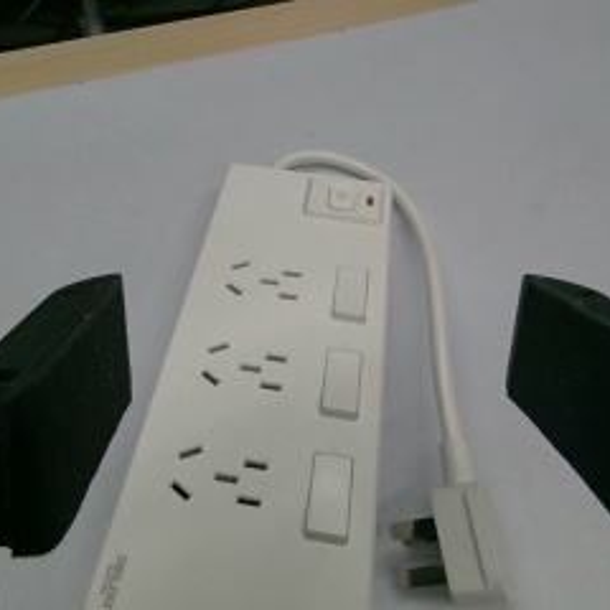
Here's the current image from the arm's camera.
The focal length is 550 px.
The estimated length of the power switch at (331, 468) is 1.1 in.
The breadth of the power switch at (331, 468) is about 0.5 in.
The distance from the power strip at (242, 532) to the plug at (458, 527) is 2.7 in.
The depth of the plug at (458, 527) is 6.8 in.
The distance between the lens and the power switch at (331, 468) is 7.5 in.
